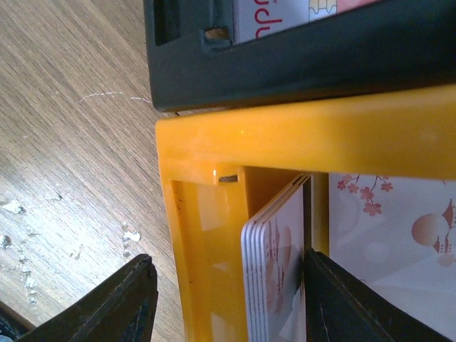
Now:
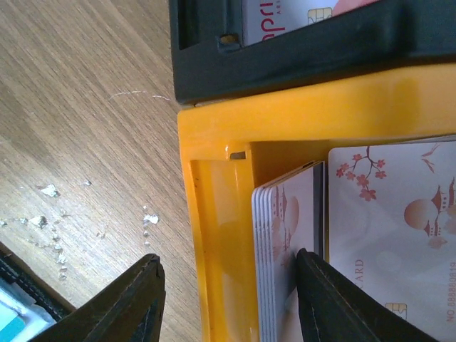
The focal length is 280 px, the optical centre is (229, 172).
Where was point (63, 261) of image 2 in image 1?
[31, 284]
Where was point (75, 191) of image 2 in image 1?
[44, 206]
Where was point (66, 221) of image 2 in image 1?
[34, 241]
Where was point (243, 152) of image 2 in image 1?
[235, 176]
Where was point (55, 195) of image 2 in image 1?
[20, 212]
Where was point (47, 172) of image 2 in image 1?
[9, 185]
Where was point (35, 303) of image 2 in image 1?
[1, 333]
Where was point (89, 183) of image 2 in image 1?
[59, 197]
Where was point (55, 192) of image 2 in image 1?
[20, 208]
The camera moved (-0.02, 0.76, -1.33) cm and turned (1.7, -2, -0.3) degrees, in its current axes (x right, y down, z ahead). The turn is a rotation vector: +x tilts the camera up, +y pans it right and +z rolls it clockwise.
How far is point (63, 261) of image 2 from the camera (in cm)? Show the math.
Match in image 1: (31, 284)
Lens distortion: small
Without the rotation = (31, 284) rotated by (-1.7, 2, 0.3) degrees = (42, 290)
Disparity in y = 290 - 261 = 29 px
Pixels from centre = 290 - 172 = 118 px
Depth = (focal length * move down - pixels from centre * move ahead) / disparity = (280 * 0.76 - 118 * (-1.33)) / 29 = (212.8 - (-156.94)) / 29 = 369.74 / 29 = 12.7 cm
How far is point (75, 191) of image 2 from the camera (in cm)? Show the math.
Match in image 1: (44, 206)
Lens distortion: small
Without the rotation = (44, 206) rotated by (-1.7, 2, 0.3) degrees = (57, 213)
Disparity in y = 213 - 191 = 22 px
Pixels from centre = 213 - 172 = 41 px
Depth = (focal length * move down - pixels from centre * move ahead) / disparity = (280 * 0.76 - 41 * (-1.33)) / 22 = (212.8 - (-54.53)) / 22 = 267.33 / 22 = 12.2 cm
